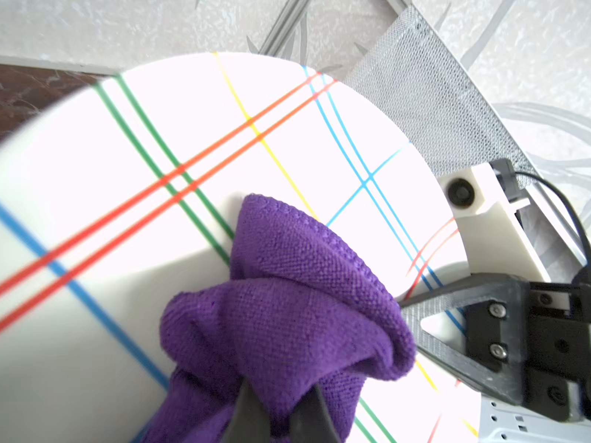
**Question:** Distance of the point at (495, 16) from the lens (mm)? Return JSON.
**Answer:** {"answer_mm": 467}

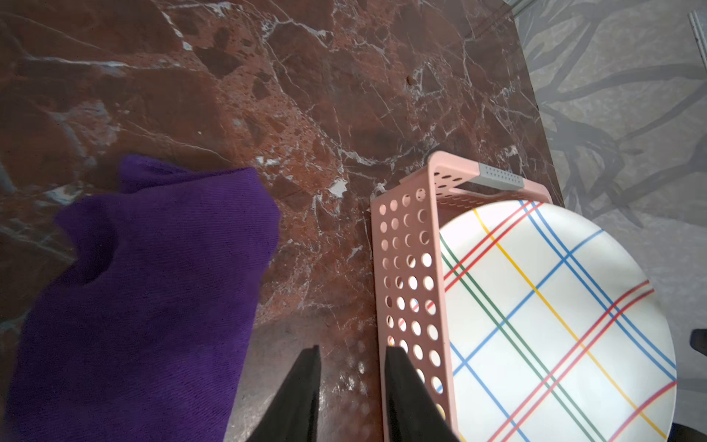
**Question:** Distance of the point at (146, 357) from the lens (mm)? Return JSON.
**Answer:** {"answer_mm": 125}

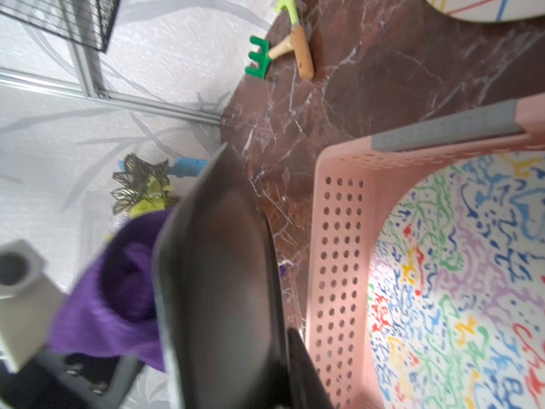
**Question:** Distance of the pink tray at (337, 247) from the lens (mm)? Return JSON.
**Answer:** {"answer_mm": 254}

